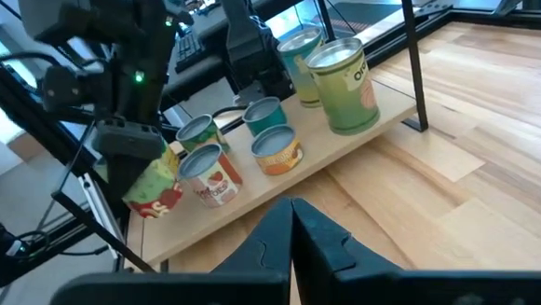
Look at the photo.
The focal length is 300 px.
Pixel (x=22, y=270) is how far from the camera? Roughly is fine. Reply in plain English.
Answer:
Depth: 564 millimetres.
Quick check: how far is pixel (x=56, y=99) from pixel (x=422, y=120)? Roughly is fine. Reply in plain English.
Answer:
I'd say 415 millimetres.
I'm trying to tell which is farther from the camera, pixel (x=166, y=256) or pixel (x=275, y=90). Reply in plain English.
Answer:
Pixel (x=275, y=90) is farther.
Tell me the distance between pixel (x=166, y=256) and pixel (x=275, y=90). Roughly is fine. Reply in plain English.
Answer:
Straight line: 347 millimetres.
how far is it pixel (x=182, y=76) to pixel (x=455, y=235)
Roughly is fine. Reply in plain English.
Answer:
Around 821 millimetres, point to point.
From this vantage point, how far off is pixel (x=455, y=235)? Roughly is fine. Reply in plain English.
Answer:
It's 282 millimetres away.
